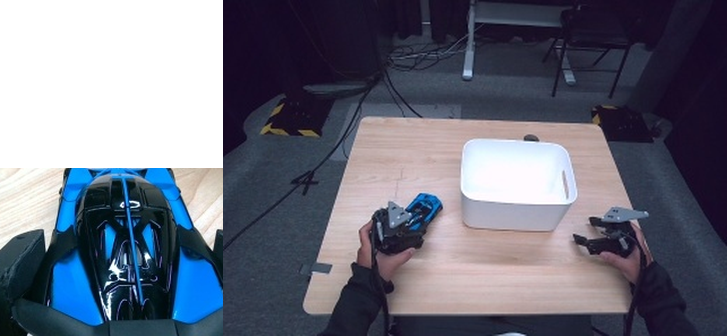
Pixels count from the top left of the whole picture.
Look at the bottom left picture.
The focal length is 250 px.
more distant: the car near (127, 249) or pixel (43, 189): pixel (43, 189)
depth of pixel (127, 253): 3.5 inches
range to pixel (166, 229): 3.8 inches
pixel (135, 311) compared to pixel (208, 239), nearer: pixel (135, 311)
pixel (22, 228) camera distance: 6.7 inches
measured depth of pixel (204, 325): 2.6 inches
